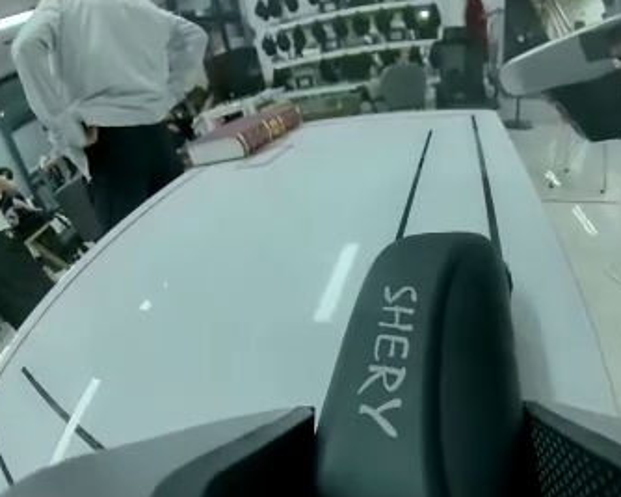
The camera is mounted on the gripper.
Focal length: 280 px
Comparing how far the surface at (430,259) and the surface at (421,201) are from the camera, the nearer is the surface at (430,259).
Along the optical axis, the surface at (452,161) lies beyond the surface at (456,419) by 0.241 metres.
The estimated depth of the surface at (527,127) from the camera is 2.458 metres.
Ranking the surface at (250,313) and the surface at (434,157) by depth, the farther comes out as the surface at (434,157).
The surface at (452,161) and the surface at (527,127) are 3.389 metres apart.
